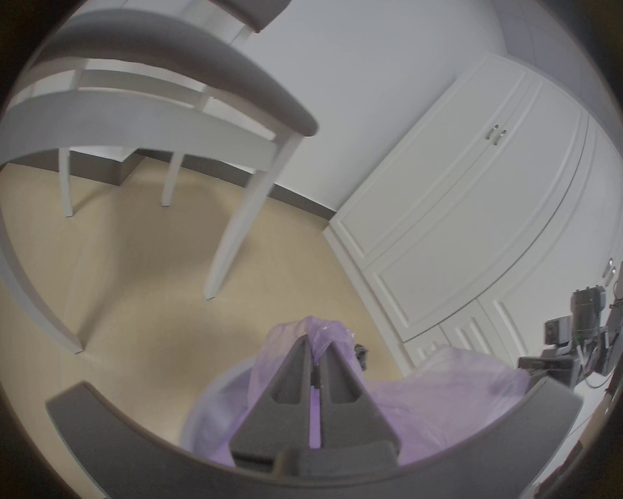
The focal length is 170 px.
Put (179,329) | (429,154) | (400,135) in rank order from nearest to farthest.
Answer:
(179,329)
(429,154)
(400,135)

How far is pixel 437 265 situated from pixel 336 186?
82.3 cm

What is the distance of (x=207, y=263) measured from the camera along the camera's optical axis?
44.2cm

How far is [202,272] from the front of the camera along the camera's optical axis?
41.4 cm

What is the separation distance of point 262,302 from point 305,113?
1.540 ft

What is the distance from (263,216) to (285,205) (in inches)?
11.29

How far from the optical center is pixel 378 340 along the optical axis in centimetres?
69.1

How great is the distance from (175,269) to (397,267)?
835 mm

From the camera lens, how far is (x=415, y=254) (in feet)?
2.212

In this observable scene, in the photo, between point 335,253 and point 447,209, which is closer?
point 447,209

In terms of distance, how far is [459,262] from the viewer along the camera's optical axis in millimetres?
532

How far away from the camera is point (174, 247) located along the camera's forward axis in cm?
39.6

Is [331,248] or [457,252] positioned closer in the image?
[457,252]

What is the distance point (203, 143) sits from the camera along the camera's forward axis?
0.117m

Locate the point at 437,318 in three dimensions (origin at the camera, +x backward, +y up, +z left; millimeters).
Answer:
(-557, -276, -513)

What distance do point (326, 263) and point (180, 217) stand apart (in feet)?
2.238

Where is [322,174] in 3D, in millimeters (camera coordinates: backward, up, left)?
(-1019, 485, -66)

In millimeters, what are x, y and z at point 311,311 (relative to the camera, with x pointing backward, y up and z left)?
(-582, -217, -1)

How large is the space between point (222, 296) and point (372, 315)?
2.263 feet

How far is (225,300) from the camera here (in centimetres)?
40.7

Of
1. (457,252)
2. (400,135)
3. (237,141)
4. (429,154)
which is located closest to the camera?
(237,141)

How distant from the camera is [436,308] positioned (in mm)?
570
